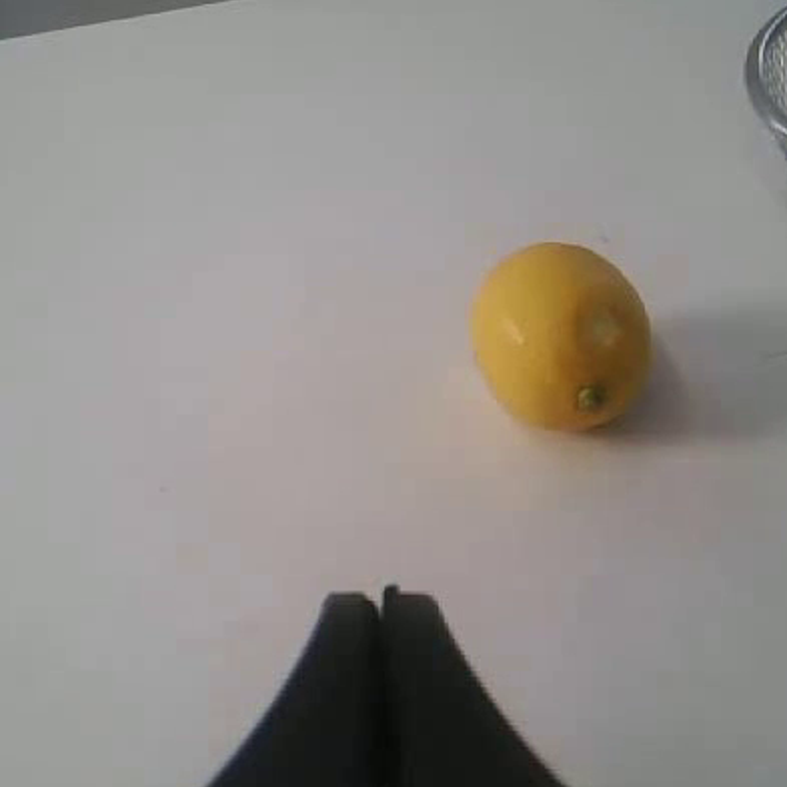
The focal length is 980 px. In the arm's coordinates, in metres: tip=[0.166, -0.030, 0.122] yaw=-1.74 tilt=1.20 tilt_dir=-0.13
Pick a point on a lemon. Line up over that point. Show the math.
Lemon: at (563, 335)
Spot straight below the gripper: below the picture
Error right in the picture ~ 0.049 m
Error up in the picture ~ 0.155 m
Picture right, in the arm's axes = (cos(yaw), sin(yaw)) = (cos(-1.74), sin(-1.74)) = (-0.168, -0.986)
Picture up, in the arm's axes = (-sin(yaw), cos(yaw)) = (0.986, -0.168)
Move = error right * picture right + error up * picture up = 0.049 * (-0.168, -0.986) + 0.155 * (0.986, -0.168) = (0.145, -0.074) m
Target = tip + move = (0.166, -0.030) + (0.145, -0.074) = (0.311, -0.104) m
Length of the move = sqrt(0.145**2 + (-0.074)**2) = 0.163 m
Already lined up (within 0.02 m)? 0.163 >= 0.02, so no
